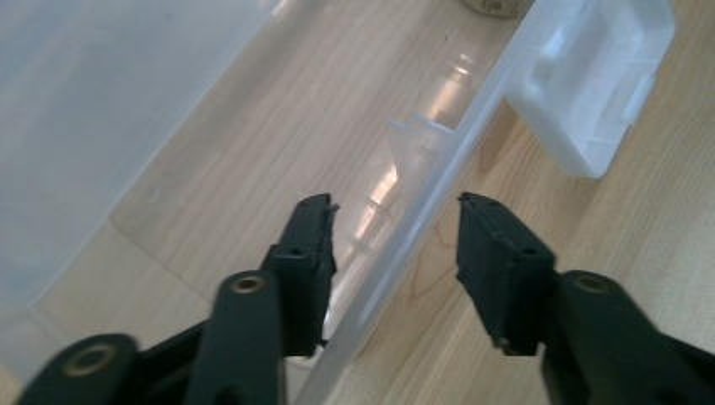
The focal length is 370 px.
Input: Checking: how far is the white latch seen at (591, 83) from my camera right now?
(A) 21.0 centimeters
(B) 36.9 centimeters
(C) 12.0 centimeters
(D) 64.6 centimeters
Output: C
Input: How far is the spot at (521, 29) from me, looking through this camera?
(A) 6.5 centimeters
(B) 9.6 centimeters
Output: B
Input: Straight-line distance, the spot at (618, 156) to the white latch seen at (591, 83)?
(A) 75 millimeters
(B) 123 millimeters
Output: A
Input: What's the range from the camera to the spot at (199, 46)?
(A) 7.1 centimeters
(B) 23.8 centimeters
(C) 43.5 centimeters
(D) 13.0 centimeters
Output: B
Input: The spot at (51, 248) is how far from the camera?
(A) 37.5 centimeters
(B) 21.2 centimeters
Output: B
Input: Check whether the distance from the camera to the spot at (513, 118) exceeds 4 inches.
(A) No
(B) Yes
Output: B
